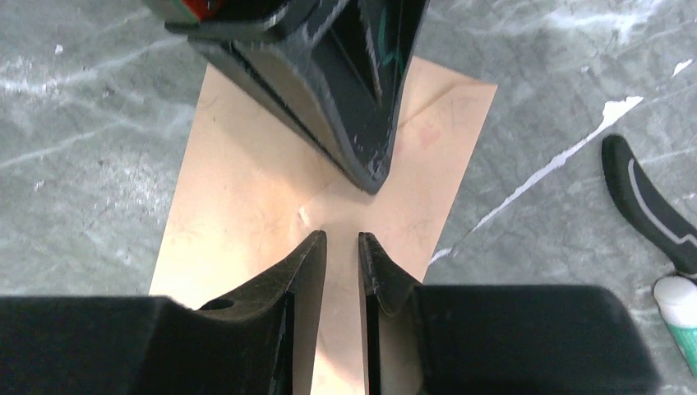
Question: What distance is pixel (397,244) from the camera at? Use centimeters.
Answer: Around 16.0 cm

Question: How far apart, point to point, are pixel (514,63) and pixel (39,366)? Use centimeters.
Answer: Around 17.2 cm

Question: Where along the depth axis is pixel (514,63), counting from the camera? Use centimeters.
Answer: Around 15.4 cm

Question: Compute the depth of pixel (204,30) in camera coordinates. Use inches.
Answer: Around 3.4 in

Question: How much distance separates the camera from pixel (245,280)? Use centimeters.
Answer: Around 15.3 cm

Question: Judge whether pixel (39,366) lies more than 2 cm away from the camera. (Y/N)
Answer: Y

